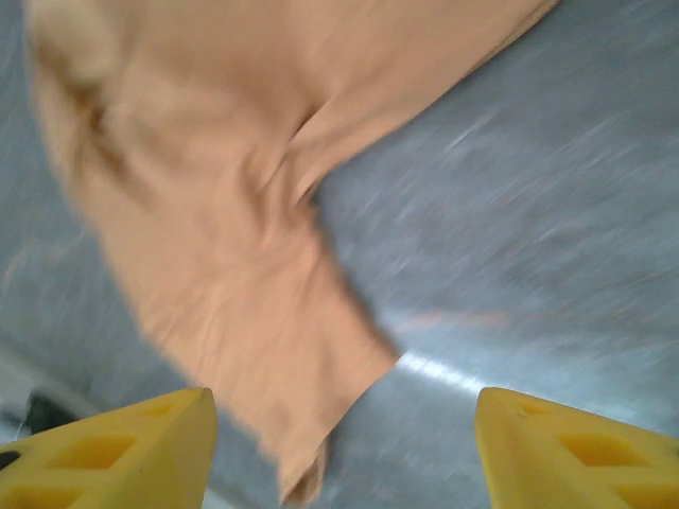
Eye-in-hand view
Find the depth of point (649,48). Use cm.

It's roughly 15.7 centimeters from the lens.

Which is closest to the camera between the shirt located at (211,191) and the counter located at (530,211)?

Closer: the counter

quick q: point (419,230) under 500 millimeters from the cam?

Yes

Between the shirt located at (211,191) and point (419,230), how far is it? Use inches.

About 5.6 inches, straight-line.

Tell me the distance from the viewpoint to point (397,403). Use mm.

Estimated at 232 millimeters.

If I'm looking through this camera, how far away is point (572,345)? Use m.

Maybe 0.186 meters.

